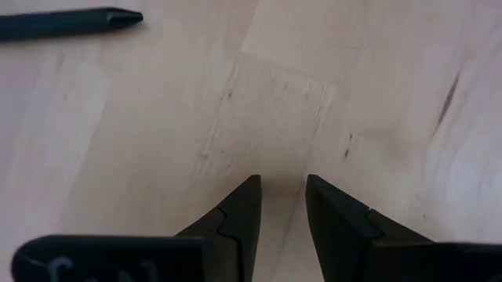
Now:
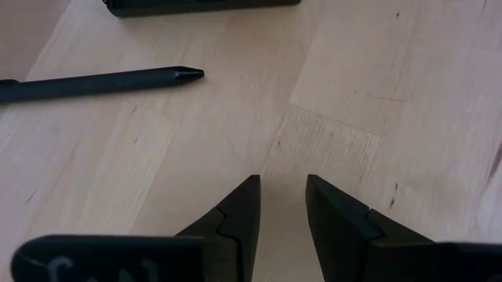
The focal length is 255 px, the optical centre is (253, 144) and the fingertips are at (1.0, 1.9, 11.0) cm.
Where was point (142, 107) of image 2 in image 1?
[71, 57]
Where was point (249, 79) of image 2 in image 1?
[195, 24]
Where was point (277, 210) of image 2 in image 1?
[229, 166]
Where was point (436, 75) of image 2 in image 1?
[393, 21]
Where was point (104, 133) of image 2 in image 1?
[27, 87]
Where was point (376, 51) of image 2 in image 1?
out of view
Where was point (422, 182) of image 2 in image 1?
[375, 131]
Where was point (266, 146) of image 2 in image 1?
[216, 99]
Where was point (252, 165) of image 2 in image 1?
[201, 120]
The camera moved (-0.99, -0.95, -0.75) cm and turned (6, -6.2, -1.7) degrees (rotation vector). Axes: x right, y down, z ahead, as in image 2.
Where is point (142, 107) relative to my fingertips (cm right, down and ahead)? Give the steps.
Match in image 1: (71, 57)
Lens distortion: small
With the camera's turn undone = (71, 57) rotated by (-6, 6.2, 1.7) degrees = (116, 86)
Shift in x = 116 - 142 = -26 px
Pixels from centre = 116 - 253 = -137 px
Depth = (focal length × move right - pixels from centre × move ahead) / shift = (255 × (-0.99) - (-137) × (-0.75)) / (-26) = (-252.45 - 102.75) / (-26) = -355.2 / (-26) = 13.7 cm
Right of the camera = (x - centre x) × depth / focal length = (142 - 253) × 13.7 / 255 = -6.0 cm
Down from the camera = (y - centre y) × depth / focal length = (107 - 144) × 13.7 / 255 = -2.0 cm
From the fingertips = (right, down, depth) - fingertips = (-6.0, -2.0, 13.7) - (1.0, 1.9, 11.0) = (-7.0, -3.9, 2.7) cm
Is that point where the fingertips would close? no
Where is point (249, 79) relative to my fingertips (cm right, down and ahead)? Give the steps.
Match in image 1: (195, 24)
Lens distortion: small
With the camera's turn undone = (195, 24) rotated by (-6, 6.2, 1.7) degrees = (228, 56)
Shift in y = 56 - 79 = -23 px
Pixels from centre = 56 - 144 = -88 px
Depth = (focal length × move down - pixels from centre × move ahead) / shift = (255 × (-0.95) - (-88) × (-0.75)) / (-23) = (-242.25 - 66) / (-23) = -308.25 / (-23) = 13.4 cm
Right of the camera = (x - centre x) × depth / focal length = (249 - 253) × 13.4 / 255 = -0.2 cm
Down from the camera = (y - centre y) × depth / focal length = (79 - 144) × 13.4 / 255 = -3.4 cm
From the fingertips = (right, down, depth) - fingertips = (-0.2, -3.4, 13.4) - (1.0, 1.9, 11.0) = (-1.2, -5.3, 2.4) cm
Is that point where the fingertips would close? no
